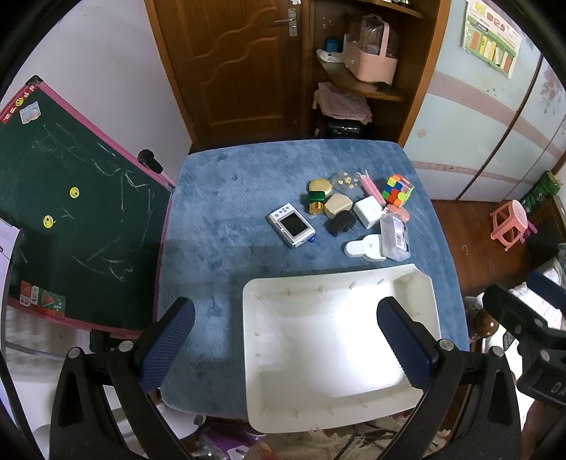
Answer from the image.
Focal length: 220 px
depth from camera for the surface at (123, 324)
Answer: Estimated at 407mm.
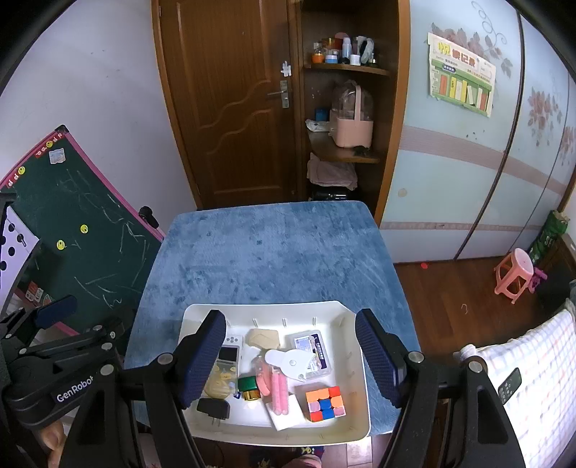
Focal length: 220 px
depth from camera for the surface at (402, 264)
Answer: Estimated at 1367mm.
